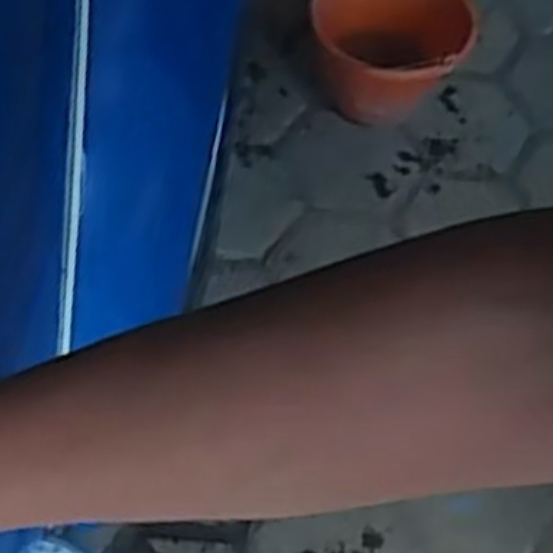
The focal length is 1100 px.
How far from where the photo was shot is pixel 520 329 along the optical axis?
28.9cm

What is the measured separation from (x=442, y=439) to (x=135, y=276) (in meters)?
0.850

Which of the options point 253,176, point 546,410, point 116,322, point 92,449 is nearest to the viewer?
point 546,410

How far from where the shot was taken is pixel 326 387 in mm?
308

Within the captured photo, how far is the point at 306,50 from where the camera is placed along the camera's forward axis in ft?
5.649

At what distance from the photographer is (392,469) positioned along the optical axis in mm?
313

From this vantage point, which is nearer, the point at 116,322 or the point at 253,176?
the point at 116,322

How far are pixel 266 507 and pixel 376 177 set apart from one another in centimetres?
128.8

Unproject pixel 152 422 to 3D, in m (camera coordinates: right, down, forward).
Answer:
(-0.038, 0.044, 0.330)

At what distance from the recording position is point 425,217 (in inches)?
62.33

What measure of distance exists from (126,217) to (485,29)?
0.768 m

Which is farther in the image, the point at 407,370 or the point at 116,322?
the point at 116,322

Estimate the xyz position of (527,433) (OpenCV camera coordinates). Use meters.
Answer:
(0.067, 0.042, 0.298)

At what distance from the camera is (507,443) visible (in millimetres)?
302

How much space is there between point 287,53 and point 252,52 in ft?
0.195

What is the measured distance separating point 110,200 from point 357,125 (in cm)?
64.8

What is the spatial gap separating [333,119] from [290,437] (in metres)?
1.355

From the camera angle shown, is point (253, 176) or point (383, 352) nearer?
point (383, 352)

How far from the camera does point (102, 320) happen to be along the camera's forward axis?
1.111 meters

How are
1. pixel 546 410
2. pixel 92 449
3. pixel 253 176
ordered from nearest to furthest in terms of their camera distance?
pixel 546 410 → pixel 92 449 → pixel 253 176

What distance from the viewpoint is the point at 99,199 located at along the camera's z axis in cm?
107.7

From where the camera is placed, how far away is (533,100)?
162.5 cm

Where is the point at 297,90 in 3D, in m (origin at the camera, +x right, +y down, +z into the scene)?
(0.031, -0.279, 1.675)
